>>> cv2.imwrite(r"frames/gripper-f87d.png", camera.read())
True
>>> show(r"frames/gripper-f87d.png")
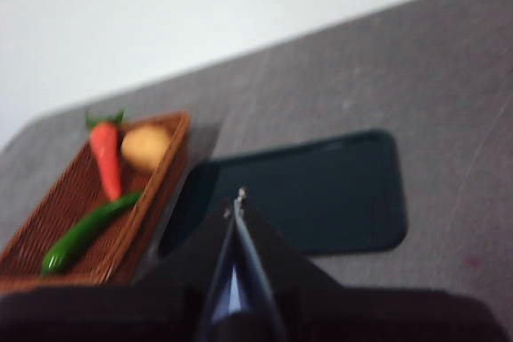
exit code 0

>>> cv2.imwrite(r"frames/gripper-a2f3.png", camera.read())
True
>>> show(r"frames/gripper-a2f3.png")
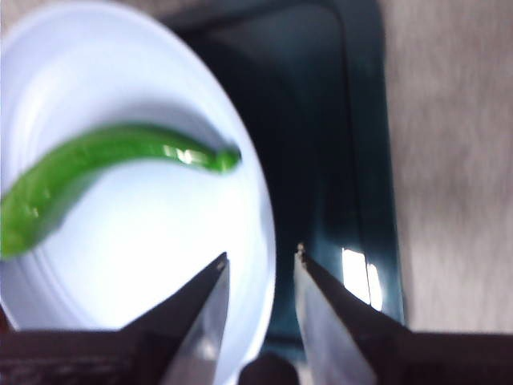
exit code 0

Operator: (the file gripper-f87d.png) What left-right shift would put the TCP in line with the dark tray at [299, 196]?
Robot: right by 7.0 centimeters
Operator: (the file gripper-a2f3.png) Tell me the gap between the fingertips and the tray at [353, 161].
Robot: 5.6 centimeters
